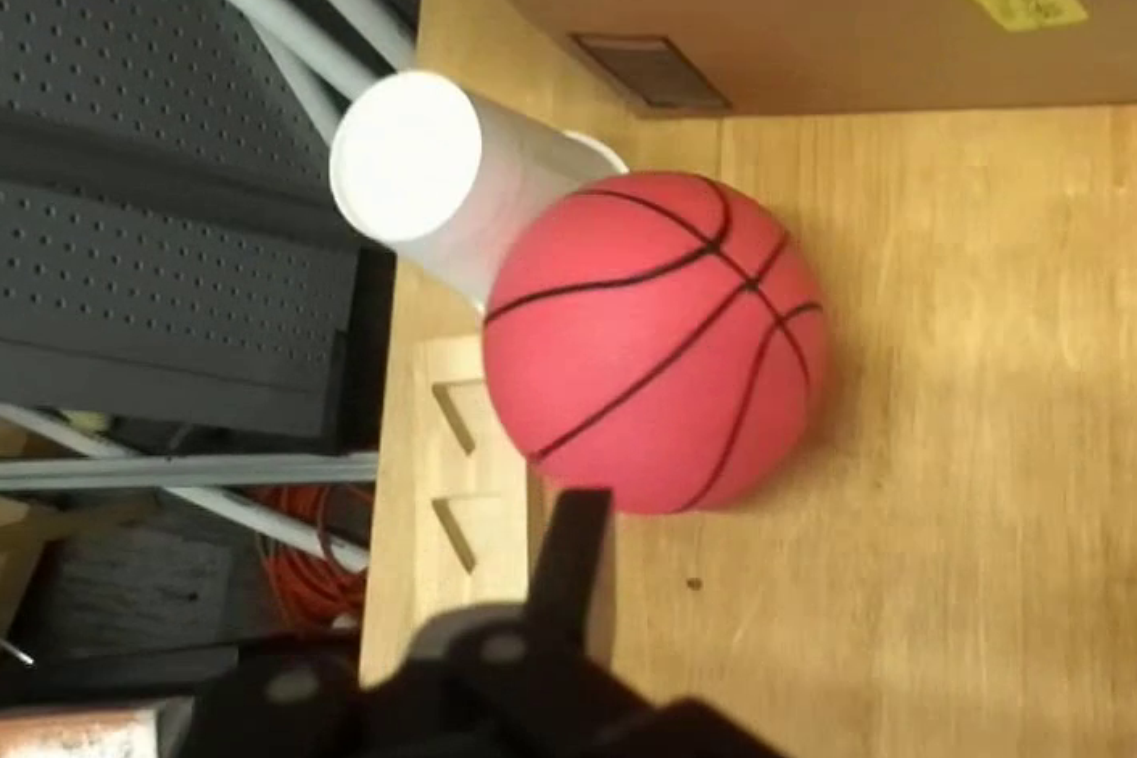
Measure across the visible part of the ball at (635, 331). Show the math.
Real size ≈ 10.4 cm
Endpoints: (499, 275), (814, 406)
Apparent size = √((814 − 499)² + (406 − 275)²) = 341 px
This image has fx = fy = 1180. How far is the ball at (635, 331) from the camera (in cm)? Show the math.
Distance from the camera = focal length × real size ÷ apparent size = 1180 × 10.4 ÷ 341 = 36.0 cm
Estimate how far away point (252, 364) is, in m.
1.234
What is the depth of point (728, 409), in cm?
34.4
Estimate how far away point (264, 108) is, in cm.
112.7
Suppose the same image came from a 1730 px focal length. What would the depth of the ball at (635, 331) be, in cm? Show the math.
Distance from the camera = focal length × real size ÷ apparent size = 1730 × 10.4 ÷ 341 = 52.8 cm
